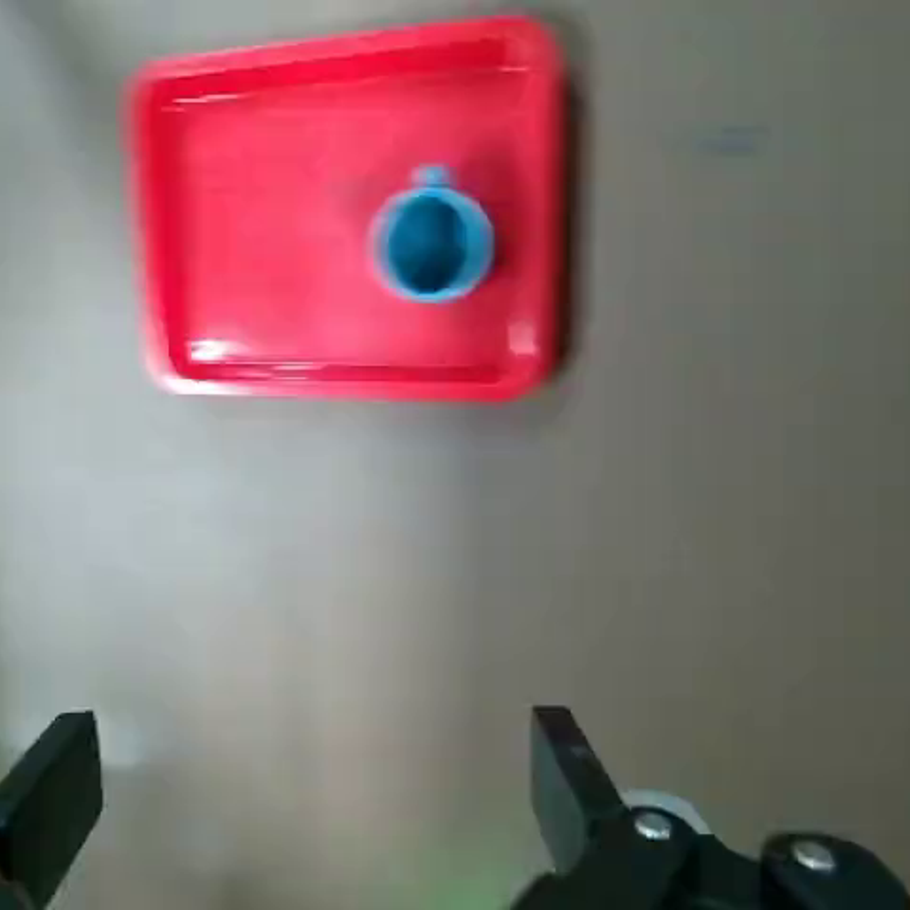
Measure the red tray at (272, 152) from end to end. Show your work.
Real size ≈ 33.5 cm
Edges: (139, 208), (562, 208)
Size in the image = 562 - 139 = 423 px
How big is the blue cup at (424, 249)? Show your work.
Real size ≈ 8.1 cm
Edges: (388, 287), (473, 201)
Size in the image = sqrt((473 - 388)^2 + (287 - 201)^2) = 121 px
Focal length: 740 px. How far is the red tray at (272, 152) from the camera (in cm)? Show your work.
Distance from the camera = focal length * real size / size in the image = 740 * 33.5 / 423 = 58.6 cm
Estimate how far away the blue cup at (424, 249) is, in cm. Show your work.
Distance from the camera = focal length * real size / size in the image = 740 * 8.1 / 121 = 49.5 cm
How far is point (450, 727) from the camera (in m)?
0.661
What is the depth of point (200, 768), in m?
0.759
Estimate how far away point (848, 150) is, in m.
0.476
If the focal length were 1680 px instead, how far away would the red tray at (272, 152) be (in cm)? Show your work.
Distance from the camera = focal length * real size / size in the image = 1680 * 33.5 / 423 = 133.0 cm
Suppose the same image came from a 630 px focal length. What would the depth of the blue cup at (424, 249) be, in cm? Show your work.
Distance from the camera = focal length * real size / size in the image = 630 * 8.1 / 121 = 42.2 cm
